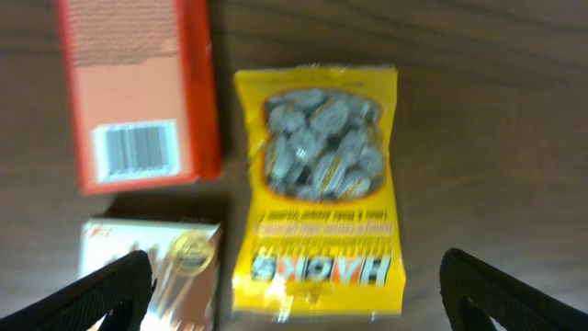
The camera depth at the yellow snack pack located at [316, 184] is 183 millimetres.
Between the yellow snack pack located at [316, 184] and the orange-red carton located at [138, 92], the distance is 112 millimetres.
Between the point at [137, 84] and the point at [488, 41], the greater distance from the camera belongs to the point at [488, 41].
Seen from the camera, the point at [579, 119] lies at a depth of 255 millimetres.
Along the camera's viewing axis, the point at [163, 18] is 159 millimetres out.
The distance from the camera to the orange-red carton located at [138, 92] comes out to 157 millimetres.
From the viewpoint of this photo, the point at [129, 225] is 172 millimetres away.
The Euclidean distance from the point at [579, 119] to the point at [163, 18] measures 333 millimetres.
